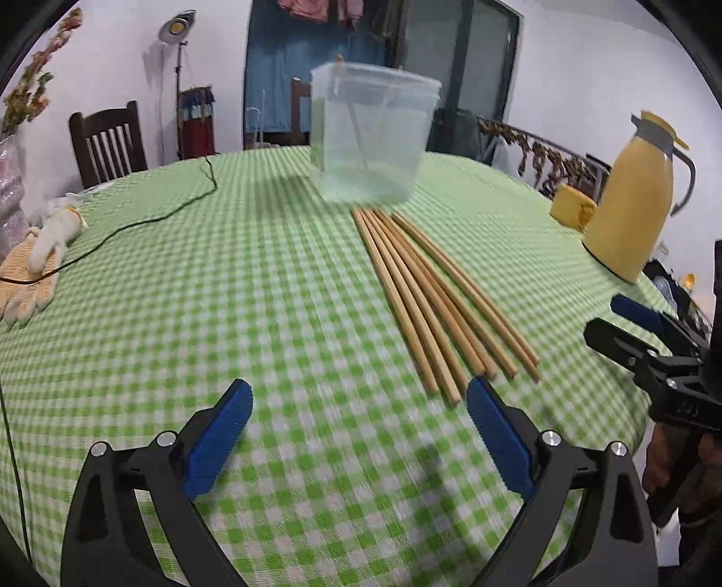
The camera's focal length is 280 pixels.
How far does the yellow cup at (571, 210) lie from the point of view of this shot? Write "n/a" for anything that's not in the picture. ~42.2 centimetres
Depth order question: does the spot at (569, 218) come after the green checked tablecloth at (226, 294) going away from the camera? Write "n/a" for anything that's not in the picture. Yes
How long would a straight line from the spot at (219, 95) to the spot at (474, 351) be? ~196.7 centimetres
What is the true 3D distance from the spot at (286, 149) to the spot at (256, 94)? ~265.6 centimetres
